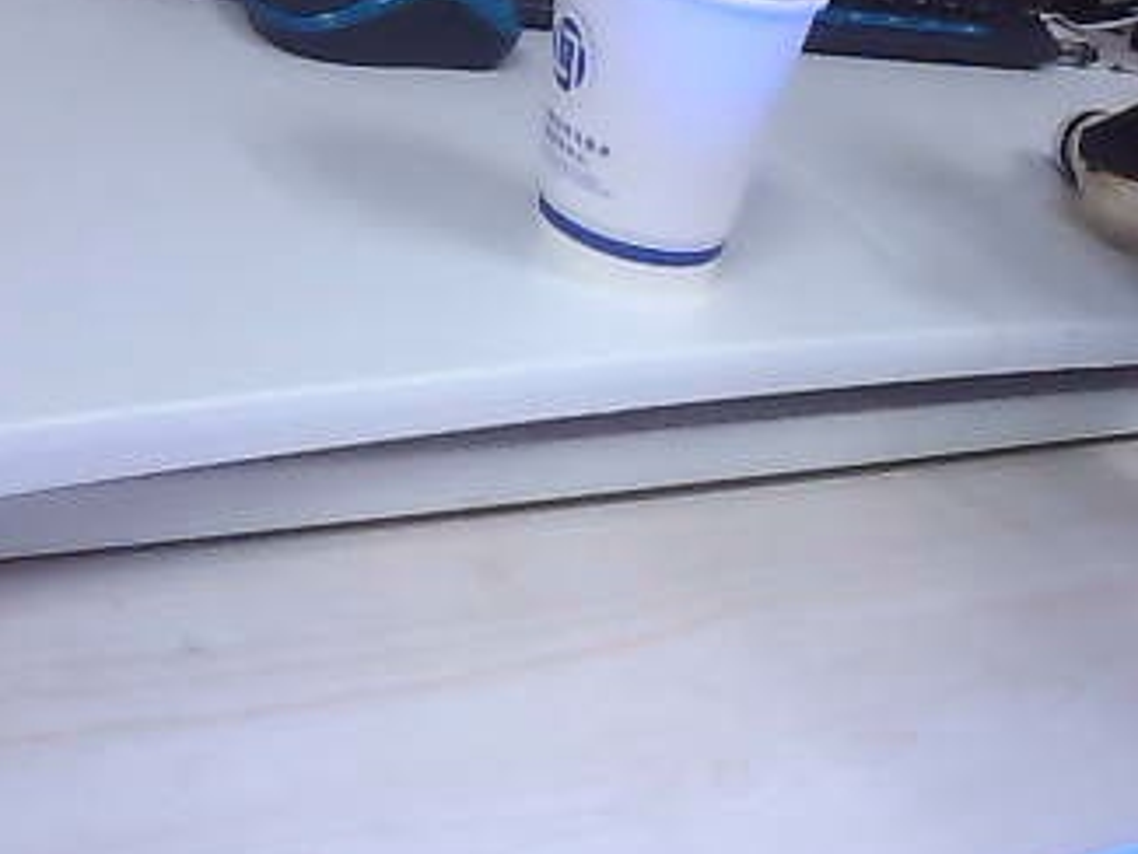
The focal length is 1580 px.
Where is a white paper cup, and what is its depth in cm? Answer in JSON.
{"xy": [688, 1], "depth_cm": 39.0}
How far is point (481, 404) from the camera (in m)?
0.39
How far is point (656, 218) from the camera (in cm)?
43.6
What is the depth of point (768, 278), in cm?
47.5
